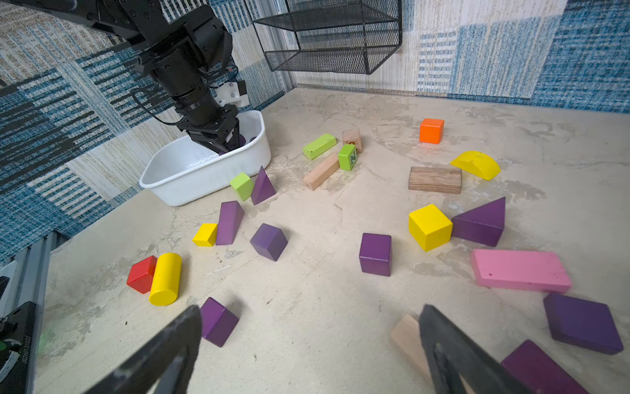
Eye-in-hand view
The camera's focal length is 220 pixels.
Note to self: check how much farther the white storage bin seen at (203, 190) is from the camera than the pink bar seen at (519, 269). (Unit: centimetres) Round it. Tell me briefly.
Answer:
It's 22 cm deeper.
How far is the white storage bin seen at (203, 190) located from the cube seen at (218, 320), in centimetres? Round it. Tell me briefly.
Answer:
I get 25 cm.
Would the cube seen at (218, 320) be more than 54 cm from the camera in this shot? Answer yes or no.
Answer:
no
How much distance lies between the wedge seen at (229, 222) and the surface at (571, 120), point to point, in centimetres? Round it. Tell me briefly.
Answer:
It's about 51 cm.
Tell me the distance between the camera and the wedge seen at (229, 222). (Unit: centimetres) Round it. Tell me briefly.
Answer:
34 cm from the camera.
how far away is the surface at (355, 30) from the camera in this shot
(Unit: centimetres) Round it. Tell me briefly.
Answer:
Roughly 53 cm from the viewpoint.
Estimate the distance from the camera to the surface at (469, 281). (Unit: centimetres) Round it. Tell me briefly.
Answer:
Roughly 21 cm from the viewpoint.
